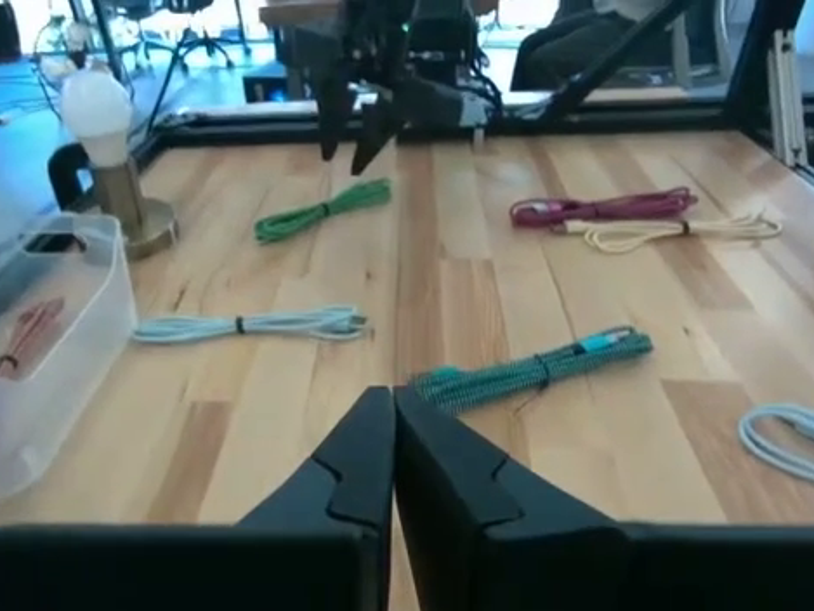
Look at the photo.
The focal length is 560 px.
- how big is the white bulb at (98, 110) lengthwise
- 7.6 centimeters.
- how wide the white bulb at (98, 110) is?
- 5.3 centimeters.
